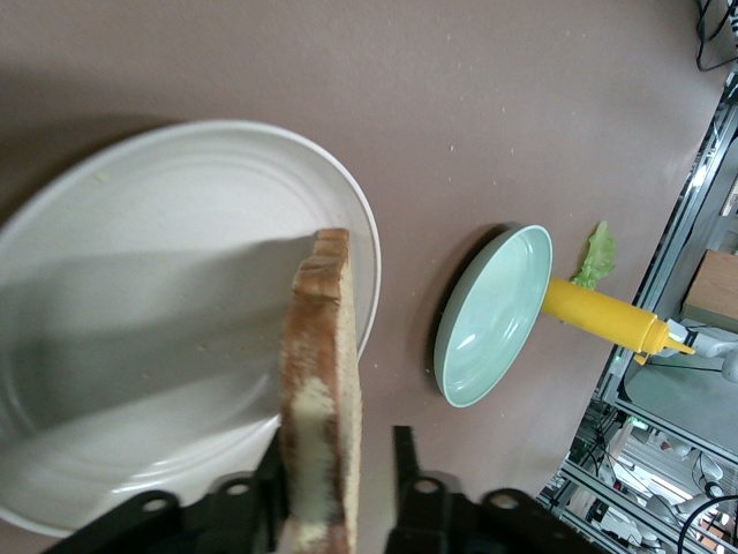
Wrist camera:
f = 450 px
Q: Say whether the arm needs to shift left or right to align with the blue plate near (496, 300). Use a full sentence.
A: To grasp the blue plate near (496, 300), the jaws have to slide right.
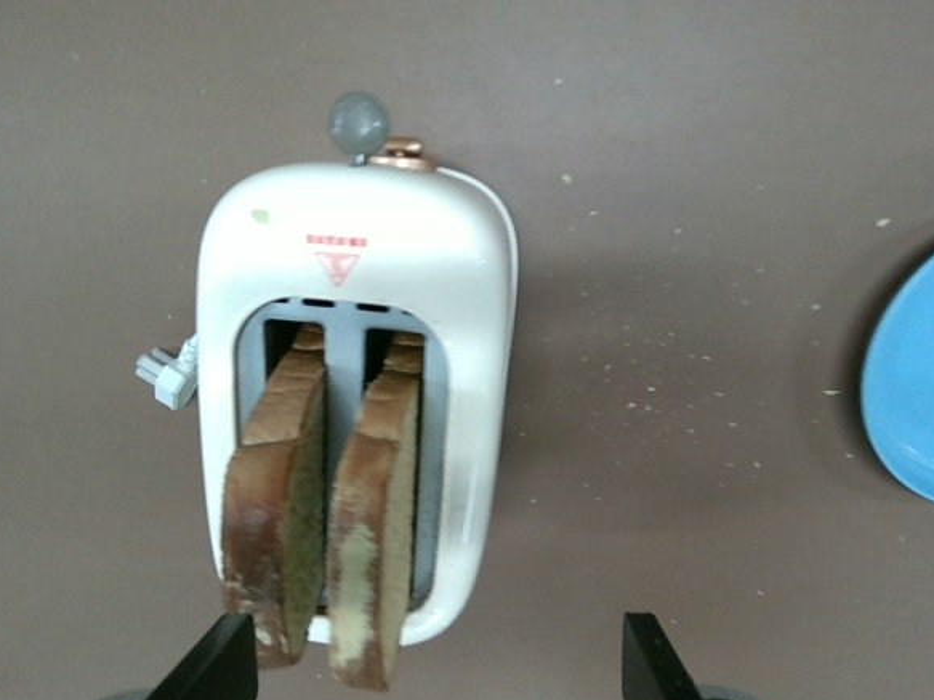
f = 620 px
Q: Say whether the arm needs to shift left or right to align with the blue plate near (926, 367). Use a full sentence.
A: To grasp the blue plate near (926, 367), the jaws have to slide right.
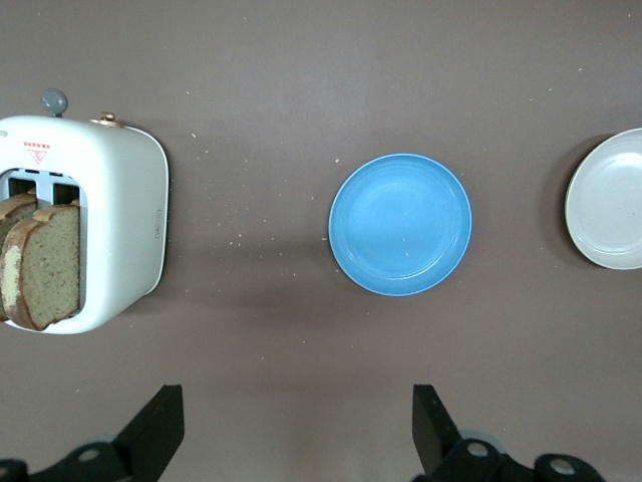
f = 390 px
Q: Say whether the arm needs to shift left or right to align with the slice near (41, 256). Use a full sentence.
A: To grasp the slice near (41, 256), the jaws have to slide left.
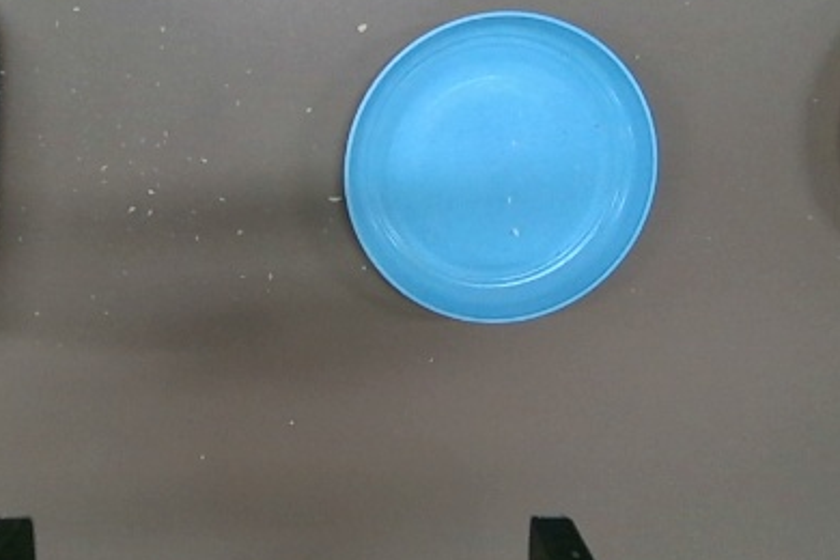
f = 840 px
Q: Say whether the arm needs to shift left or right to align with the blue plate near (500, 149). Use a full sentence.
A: To grasp the blue plate near (500, 149), the jaws have to slide right.
